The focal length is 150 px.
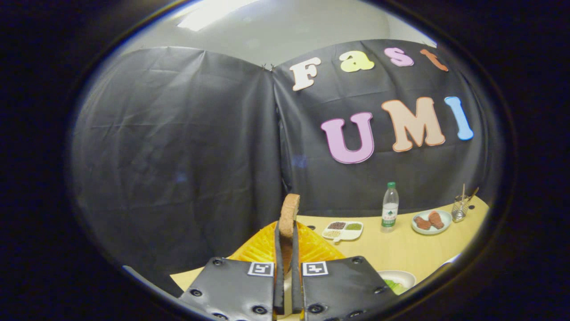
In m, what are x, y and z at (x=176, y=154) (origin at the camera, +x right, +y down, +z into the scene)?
(-0.488, -0.058, 0.490)

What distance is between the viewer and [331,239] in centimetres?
49.2

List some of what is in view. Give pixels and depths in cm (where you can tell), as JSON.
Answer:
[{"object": "white plate", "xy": [398, 281]}, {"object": "orange-yellow ribbed tray", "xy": [311, 247]}, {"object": "clear water bottle", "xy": [390, 207]}, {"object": "small white divided dish", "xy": [342, 230], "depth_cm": 52.5}, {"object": "round plate", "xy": [431, 222]}, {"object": "glass", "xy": [460, 208]}]

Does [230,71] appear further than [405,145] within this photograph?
Yes

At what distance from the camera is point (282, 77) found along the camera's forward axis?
1108mm

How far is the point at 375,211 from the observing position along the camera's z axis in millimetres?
737

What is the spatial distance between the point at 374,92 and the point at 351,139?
1.312 feet

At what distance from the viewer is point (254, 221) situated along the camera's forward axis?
2.508 ft

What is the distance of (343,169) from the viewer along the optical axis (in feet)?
2.838

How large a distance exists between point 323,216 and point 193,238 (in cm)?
78.3

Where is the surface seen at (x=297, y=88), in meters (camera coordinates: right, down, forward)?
(0.064, -0.726, 1.035)

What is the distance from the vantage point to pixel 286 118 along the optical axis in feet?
3.443

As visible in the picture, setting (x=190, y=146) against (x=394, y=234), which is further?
(x=190, y=146)

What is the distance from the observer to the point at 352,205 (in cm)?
82.5

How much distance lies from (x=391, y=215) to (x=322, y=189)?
531 mm

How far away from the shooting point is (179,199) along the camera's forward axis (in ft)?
1.569

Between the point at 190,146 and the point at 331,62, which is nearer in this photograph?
the point at 190,146

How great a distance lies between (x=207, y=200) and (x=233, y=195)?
0.475 feet
